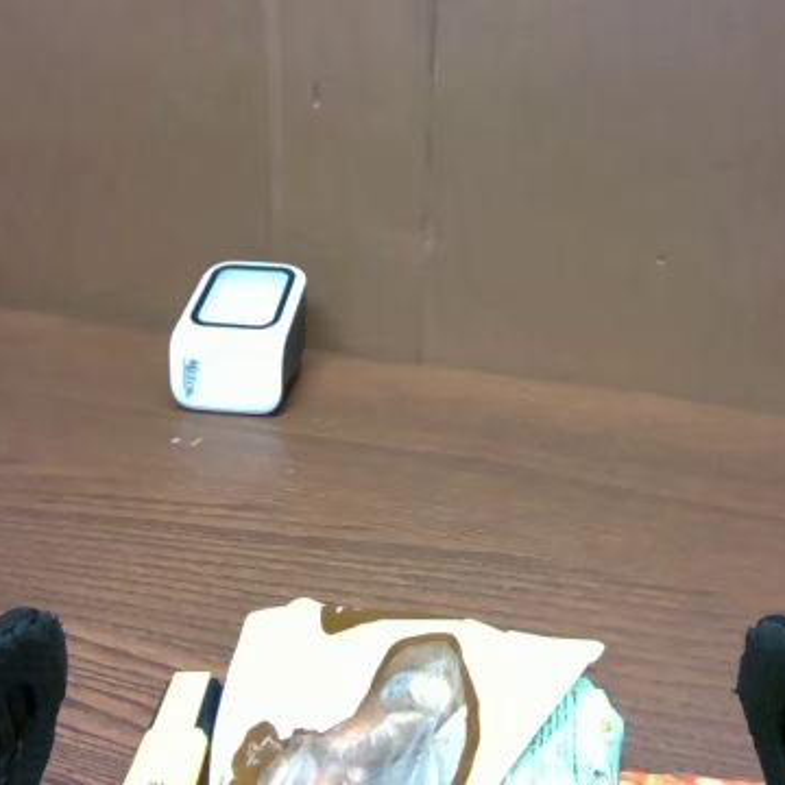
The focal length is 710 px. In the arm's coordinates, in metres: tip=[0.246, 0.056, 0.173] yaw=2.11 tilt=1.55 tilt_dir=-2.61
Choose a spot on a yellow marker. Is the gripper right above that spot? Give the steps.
Yellow marker: pixel (190, 718)
Spot straight below the gripper: below the picture
Offset right in the picture: about -0.078 m
Offset up in the picture: about 0.117 m
Picture right, in the arm's axes = (cos(yaw), sin(yaw)) = (cos(2.11), sin(2.11)) = (-0.513, 0.858)
Picture up, in the arm's axes = (-sin(yaw), cos(yaw)) = (-0.858, -0.513)
Move = offset right * picture right + offset up * picture up = -0.078 * (-0.513, 0.858) + 0.117 * (-0.858, -0.513) = (-0.060, -0.127) m
New position = tip + move = (0.246, 0.056) + (-0.060, -0.127) = (0.186, -0.071) m
Distance to move = sqrt((-0.060)^2 + (-0.127)^2) = 0.140 m
Lined up (within 0.02 m)? 0.140 >= 0.02, so no
